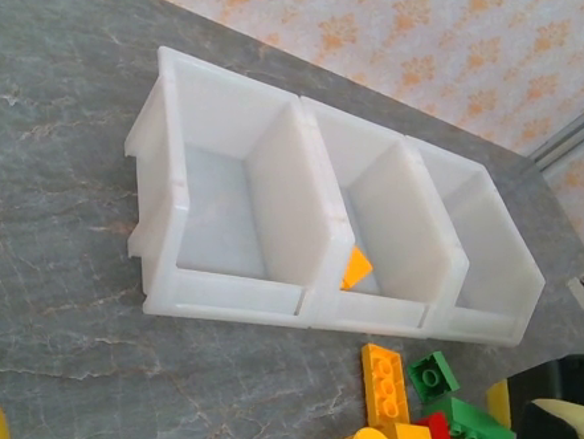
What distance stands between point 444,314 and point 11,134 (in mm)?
350

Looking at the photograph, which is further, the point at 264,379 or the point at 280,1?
the point at 280,1

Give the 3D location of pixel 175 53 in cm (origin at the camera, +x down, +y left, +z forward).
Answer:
(-11.5, 8.2, 36.2)

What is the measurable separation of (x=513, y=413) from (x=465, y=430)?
0.143 ft

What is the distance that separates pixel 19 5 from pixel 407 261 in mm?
388

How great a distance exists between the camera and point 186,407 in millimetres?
302

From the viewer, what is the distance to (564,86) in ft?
2.741

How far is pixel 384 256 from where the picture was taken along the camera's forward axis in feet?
1.551

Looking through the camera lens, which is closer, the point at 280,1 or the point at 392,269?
the point at 392,269

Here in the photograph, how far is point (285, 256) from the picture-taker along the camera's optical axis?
15.14 inches

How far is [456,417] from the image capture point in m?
0.389

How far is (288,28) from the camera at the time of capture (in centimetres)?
64.3

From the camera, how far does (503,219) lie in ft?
1.711

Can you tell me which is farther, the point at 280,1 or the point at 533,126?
the point at 533,126

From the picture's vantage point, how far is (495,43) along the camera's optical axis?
738 millimetres

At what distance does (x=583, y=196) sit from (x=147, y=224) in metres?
0.815

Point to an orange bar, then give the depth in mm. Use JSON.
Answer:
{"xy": [384, 381], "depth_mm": 390}

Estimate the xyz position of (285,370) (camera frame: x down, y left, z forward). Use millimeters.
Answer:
(105, 5, 359)
